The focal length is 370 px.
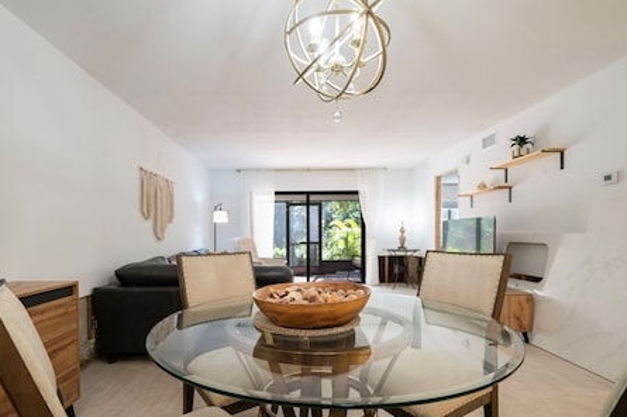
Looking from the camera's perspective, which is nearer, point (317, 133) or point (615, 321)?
point (615, 321)

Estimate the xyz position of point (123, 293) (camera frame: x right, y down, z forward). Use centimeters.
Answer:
(-156, 69, 292)

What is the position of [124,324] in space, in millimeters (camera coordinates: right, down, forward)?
(-1553, 944, 2939)

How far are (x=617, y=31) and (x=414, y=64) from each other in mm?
1267

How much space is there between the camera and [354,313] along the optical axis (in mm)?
1495

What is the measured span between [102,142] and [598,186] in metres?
4.33

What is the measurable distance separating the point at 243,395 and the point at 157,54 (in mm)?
2495

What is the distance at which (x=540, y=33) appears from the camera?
263 centimetres

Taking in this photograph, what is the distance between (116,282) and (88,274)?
1.25 ft

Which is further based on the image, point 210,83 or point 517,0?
point 210,83

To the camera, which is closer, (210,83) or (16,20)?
(16,20)

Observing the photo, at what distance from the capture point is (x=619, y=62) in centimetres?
323

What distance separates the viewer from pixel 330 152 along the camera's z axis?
21.1ft

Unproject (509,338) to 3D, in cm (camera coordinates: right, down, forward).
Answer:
(74, 50, 159)

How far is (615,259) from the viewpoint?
3213 mm

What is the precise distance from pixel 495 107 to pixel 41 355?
4.48 metres

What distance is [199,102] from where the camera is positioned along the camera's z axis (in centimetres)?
367

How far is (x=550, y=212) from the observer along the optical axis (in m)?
4.04

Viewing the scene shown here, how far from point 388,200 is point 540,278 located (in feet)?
13.8

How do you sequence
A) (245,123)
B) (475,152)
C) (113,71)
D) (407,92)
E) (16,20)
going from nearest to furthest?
(16,20) → (113,71) → (407,92) → (245,123) → (475,152)

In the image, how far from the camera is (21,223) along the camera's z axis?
2150 mm

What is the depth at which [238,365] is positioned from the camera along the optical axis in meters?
1.22

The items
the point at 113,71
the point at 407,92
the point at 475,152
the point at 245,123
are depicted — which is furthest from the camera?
the point at 475,152
